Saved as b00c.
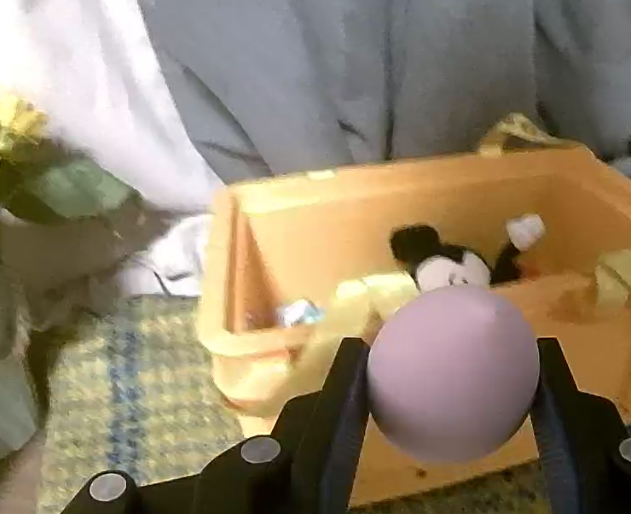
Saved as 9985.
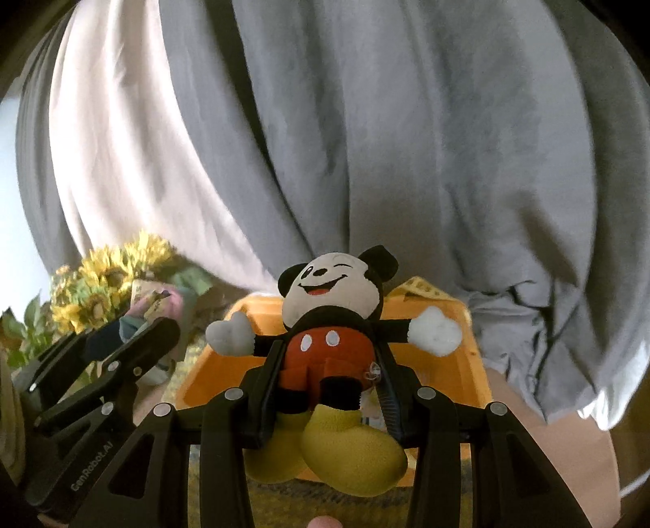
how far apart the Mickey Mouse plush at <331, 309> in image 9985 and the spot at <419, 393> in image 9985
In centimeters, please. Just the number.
5.7

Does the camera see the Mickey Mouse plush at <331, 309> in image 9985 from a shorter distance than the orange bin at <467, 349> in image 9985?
yes

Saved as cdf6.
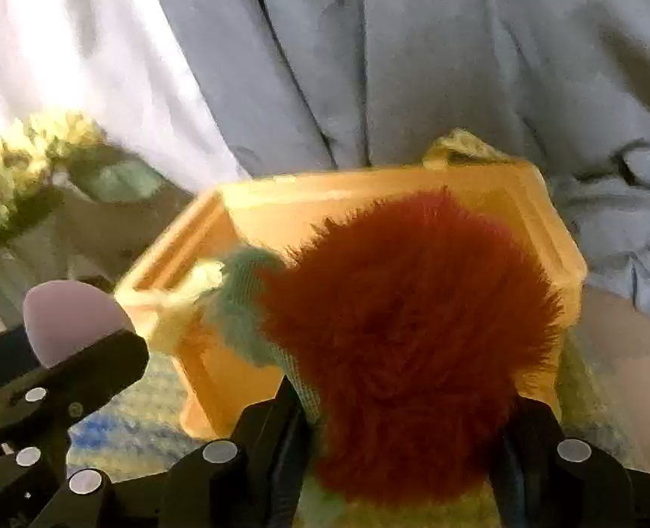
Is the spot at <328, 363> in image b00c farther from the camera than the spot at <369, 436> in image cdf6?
yes

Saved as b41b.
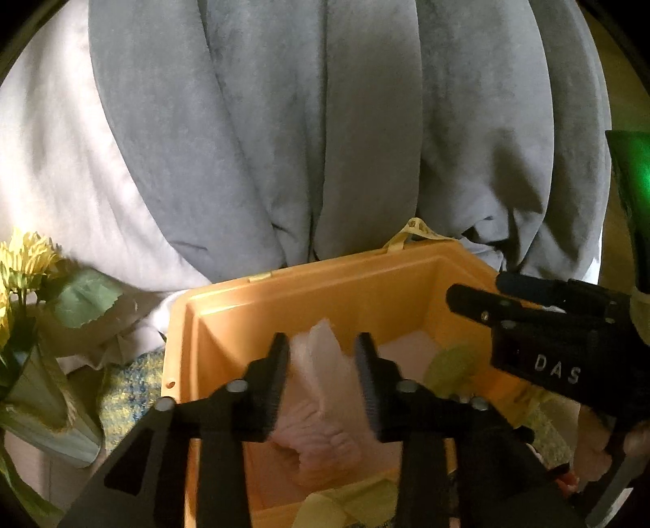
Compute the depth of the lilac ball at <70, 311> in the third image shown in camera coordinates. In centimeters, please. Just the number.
14.2

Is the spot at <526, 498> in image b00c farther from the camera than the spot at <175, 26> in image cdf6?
no

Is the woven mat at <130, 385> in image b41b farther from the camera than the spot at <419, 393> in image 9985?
yes

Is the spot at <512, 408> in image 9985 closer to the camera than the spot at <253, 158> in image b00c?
yes

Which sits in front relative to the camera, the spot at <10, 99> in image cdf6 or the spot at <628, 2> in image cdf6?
spot at <628, 2> in image cdf6

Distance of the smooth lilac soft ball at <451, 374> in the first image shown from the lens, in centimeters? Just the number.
9.7

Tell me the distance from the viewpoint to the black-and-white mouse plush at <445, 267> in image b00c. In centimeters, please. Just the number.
35.4

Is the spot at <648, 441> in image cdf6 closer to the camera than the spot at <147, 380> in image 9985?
yes

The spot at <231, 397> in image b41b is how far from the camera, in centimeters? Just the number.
7.2

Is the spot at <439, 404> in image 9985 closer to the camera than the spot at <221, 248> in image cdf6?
yes

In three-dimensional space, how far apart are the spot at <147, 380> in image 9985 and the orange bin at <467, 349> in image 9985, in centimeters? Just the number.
52.3

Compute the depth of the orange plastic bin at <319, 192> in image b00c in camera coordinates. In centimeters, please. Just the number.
37.9

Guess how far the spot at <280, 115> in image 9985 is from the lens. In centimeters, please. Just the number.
23.3

